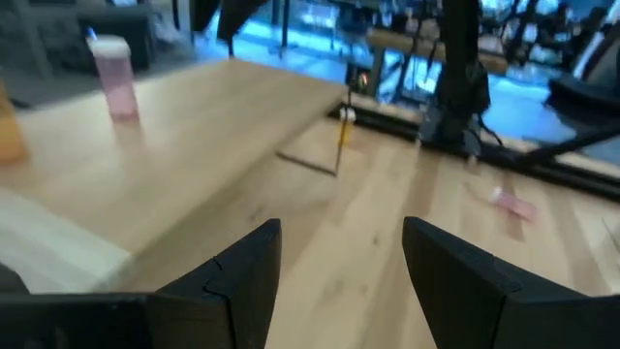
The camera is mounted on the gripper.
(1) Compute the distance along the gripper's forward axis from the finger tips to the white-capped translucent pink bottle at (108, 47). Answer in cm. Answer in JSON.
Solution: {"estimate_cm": 17.0}
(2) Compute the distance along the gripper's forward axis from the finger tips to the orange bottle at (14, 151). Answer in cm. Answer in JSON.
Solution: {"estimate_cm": 10.2}
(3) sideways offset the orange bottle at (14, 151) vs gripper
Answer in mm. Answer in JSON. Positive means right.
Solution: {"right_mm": -209}
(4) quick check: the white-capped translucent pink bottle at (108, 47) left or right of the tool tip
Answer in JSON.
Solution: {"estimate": "left"}
